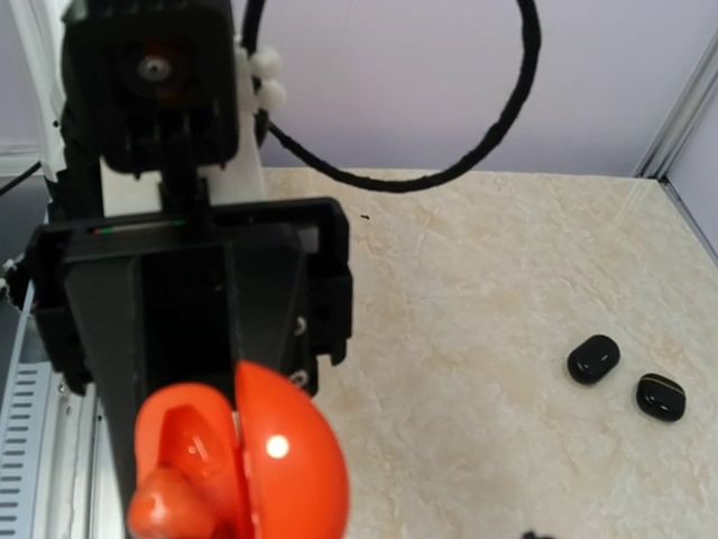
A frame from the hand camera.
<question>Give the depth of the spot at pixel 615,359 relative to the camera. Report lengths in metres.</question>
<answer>Somewhere near 0.539 metres.</answer>
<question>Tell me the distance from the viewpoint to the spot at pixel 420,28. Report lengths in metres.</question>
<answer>Estimated at 0.635 metres.</answer>
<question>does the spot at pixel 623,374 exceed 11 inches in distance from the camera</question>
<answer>yes</answer>
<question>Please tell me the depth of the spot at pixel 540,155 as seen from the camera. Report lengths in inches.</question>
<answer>Estimated at 32.4 inches.</answer>
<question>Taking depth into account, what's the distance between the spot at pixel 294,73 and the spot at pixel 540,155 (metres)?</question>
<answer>About 0.392 metres.</answer>
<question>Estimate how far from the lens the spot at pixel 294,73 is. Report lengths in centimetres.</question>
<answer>About 65.3 centimetres from the camera.</answer>
